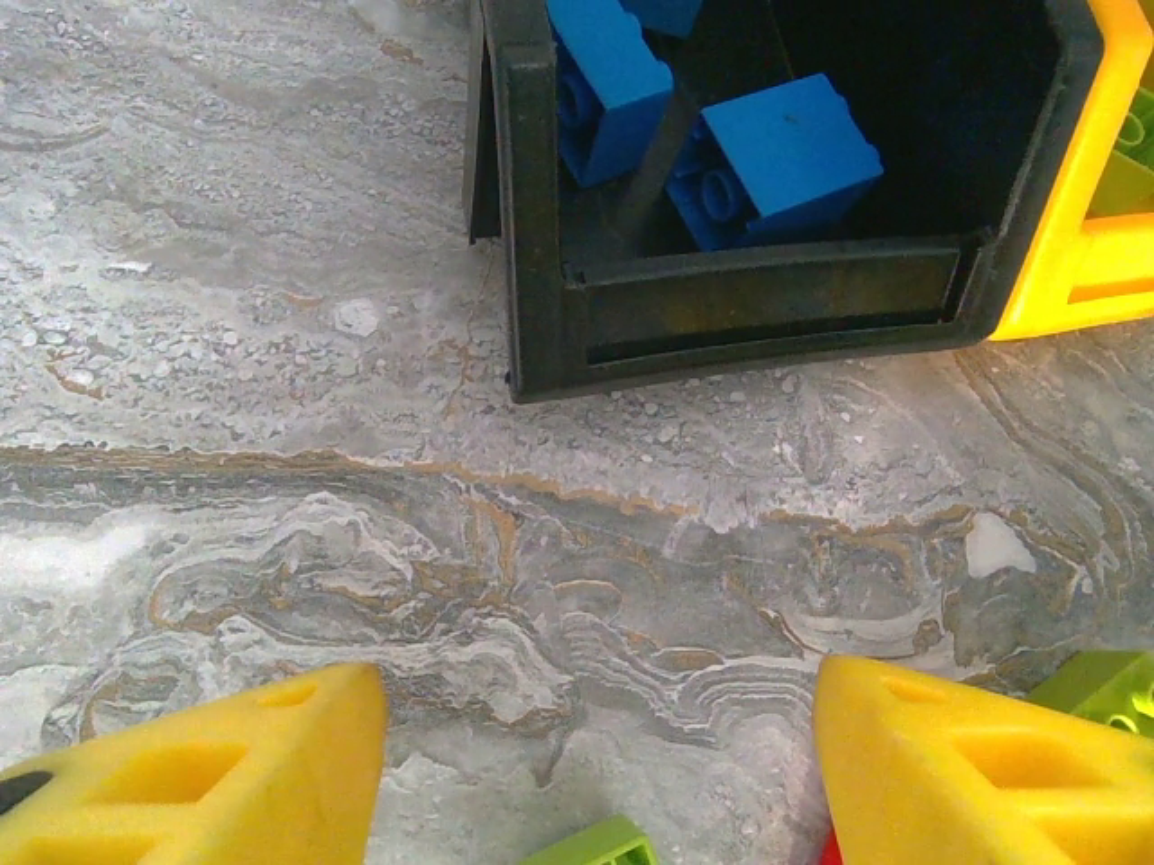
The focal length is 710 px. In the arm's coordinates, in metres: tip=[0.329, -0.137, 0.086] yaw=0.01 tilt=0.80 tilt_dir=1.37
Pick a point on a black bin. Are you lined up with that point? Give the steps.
Black bin: pixel (758, 316)
Where the gripper would land if it went straight down: (527, 689)
Error right in the image ≈ 0.043 m
Error up in the image ≈ 0.078 m
Image right, in the arm's axes = (cos(yaw), sin(yaw)) = (cos(0.01), sin(0.01)) = (1.000, 0.010)
Image up, in the arm's axes = (-sin(yaw), cos(yaw)) = (-0.010, 1.000)
Move = error right × image right + error up × image up = 0.043 × (1.000, 0.010) + 0.078 × (-0.010, 1.000) = (0.042, 0.078) m
Goal = tip + move = (0.329, -0.137) + (0.042, 0.078) = (0.371, -0.059) m
Length of the move = √(0.042² + 0.078²) = 0.089 m
Lined up (within 0.02 m)? 0.089 ≥ 0.02, so no
